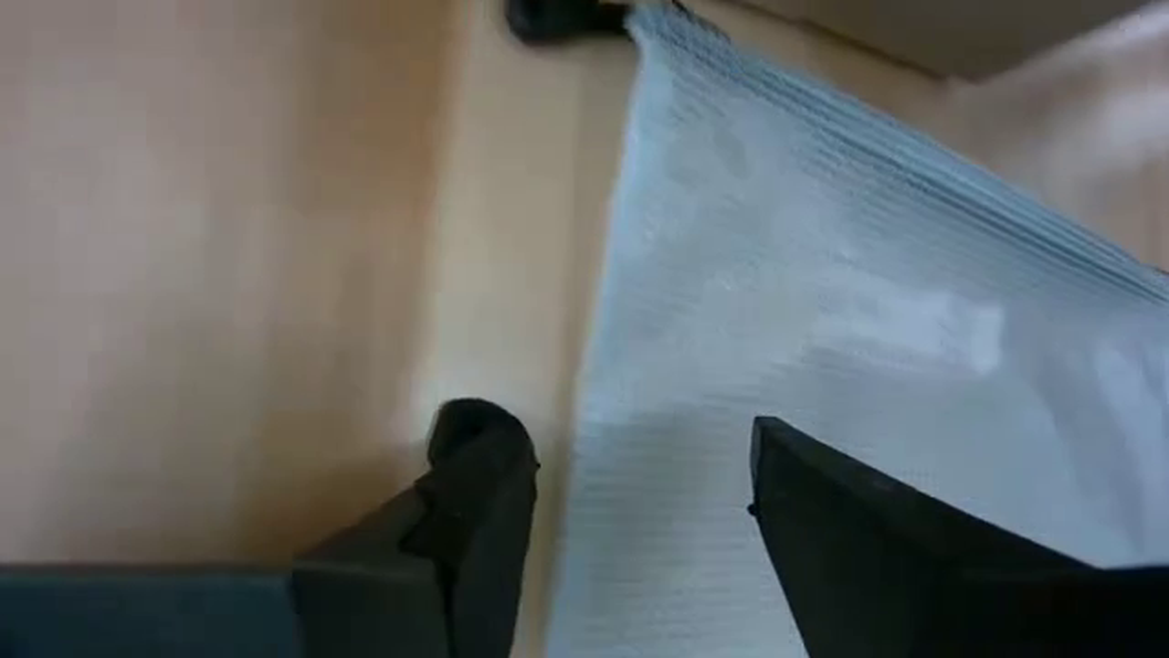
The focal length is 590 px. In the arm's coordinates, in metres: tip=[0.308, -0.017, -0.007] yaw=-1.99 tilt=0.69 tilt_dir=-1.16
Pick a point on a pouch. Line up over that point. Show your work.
Pouch: at (733, 403)
Spot straight below the gripper: (630, 437)
Gap right in the image ≈ 0.026 m
Gap up in the image ≈ 0.007 m
Image right, in the arm's axes = (cos(yaw), sin(yaw)) = (cos(-1.99), sin(-1.99)) = (-0.407, -0.913)
Image up, in the arm's axes = (-sin(yaw), cos(yaw)) = (0.913, -0.407)
Move = gap right * image right + gap up * image up = 0.026 * (-0.407, -0.913) + 0.007 * (0.913, -0.407) = (-0.004, -0.027) m
Target = tip + move = (0.308, -0.017) + (-0.004, -0.027) = (0.304, -0.044) m
Distance to move = sqrt((-0.004)^2 + (-0.027)^2) = 0.027 m
Lined up to begin with (within 0.02 m)? 0.027 >= 0.02, so no
